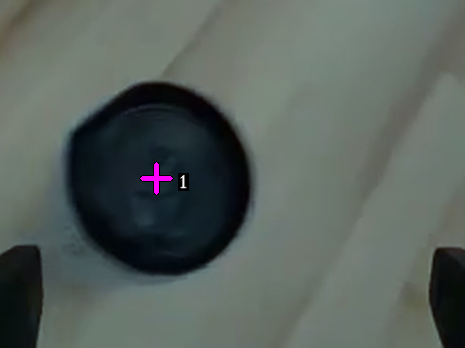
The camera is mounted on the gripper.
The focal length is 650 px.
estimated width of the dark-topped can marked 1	2.1 inches
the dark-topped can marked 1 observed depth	7.2 inches
